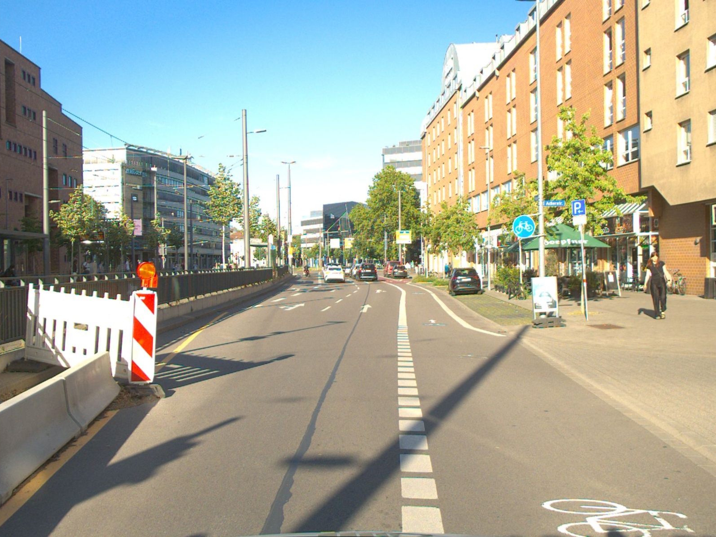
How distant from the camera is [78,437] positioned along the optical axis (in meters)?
6.31

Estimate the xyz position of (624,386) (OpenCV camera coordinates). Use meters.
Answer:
(3.53, 1.49, 9.71)

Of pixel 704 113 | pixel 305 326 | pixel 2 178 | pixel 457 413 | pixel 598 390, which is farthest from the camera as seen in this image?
pixel 2 178

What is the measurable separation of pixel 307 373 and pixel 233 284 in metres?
23.1

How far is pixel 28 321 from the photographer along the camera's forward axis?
9.66m

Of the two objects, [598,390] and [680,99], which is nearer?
[598,390]

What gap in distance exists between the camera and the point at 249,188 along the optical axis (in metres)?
41.1

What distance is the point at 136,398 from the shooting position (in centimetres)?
823

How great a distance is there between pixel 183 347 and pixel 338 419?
728cm

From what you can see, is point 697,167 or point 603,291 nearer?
point 697,167

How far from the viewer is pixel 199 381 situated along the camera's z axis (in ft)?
32.1

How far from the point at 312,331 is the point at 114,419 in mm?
11121

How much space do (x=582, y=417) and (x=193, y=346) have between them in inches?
340

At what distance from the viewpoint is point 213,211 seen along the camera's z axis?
1370 inches

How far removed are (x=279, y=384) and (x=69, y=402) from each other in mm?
3535

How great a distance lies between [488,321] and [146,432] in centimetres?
1787

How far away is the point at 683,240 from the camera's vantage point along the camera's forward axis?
33316 mm

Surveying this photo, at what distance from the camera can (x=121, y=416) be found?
24.4 ft

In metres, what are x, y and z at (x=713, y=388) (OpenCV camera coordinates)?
(4.51, 1.45, 9.33)

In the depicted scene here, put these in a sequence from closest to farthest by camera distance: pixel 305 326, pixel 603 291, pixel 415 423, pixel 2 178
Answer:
pixel 415 423, pixel 305 326, pixel 603 291, pixel 2 178

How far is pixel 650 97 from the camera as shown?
109 ft

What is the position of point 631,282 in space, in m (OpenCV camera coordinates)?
(14.16, 0.67, 37.83)

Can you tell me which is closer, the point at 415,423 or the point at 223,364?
the point at 415,423
